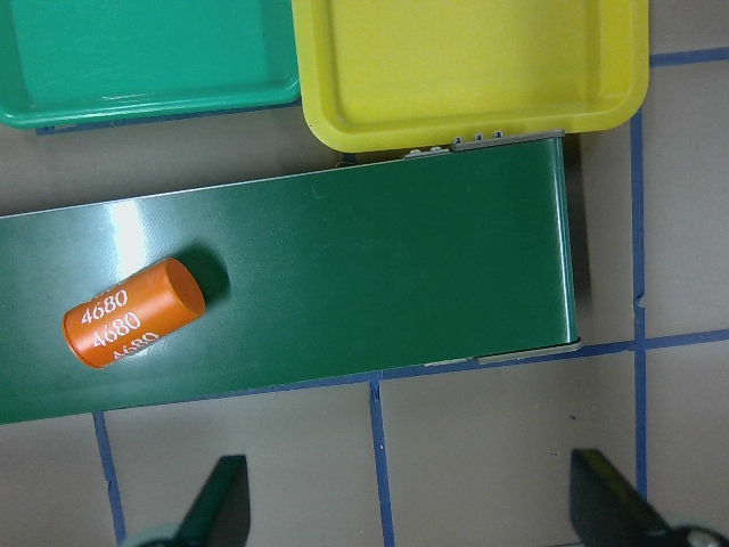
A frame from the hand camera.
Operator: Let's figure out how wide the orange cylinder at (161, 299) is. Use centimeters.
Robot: 4.6 centimeters
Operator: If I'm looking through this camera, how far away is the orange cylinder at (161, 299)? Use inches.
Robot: 14.0 inches
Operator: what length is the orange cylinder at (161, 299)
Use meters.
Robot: 0.097 meters
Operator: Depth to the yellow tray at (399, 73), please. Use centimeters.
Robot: 42.6 centimeters
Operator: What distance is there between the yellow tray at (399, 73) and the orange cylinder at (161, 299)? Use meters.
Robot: 0.252 meters
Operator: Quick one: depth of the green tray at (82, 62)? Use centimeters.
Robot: 41.7 centimeters
